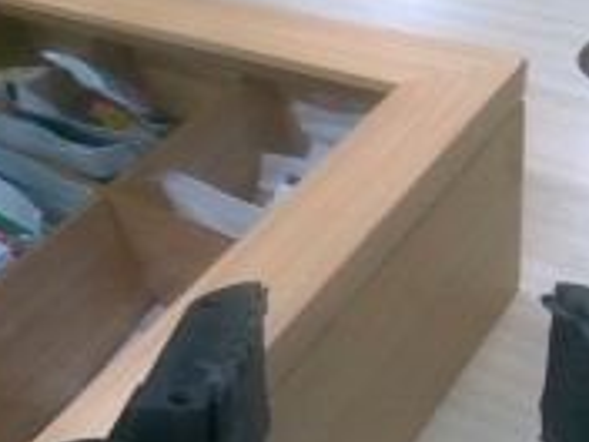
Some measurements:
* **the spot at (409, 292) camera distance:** 172 mm.
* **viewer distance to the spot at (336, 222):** 153 mm.
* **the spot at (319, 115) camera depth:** 226 mm.
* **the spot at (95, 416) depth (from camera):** 109 mm.
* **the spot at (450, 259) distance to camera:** 185 mm.
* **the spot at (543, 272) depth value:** 242 mm.
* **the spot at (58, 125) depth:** 223 mm.
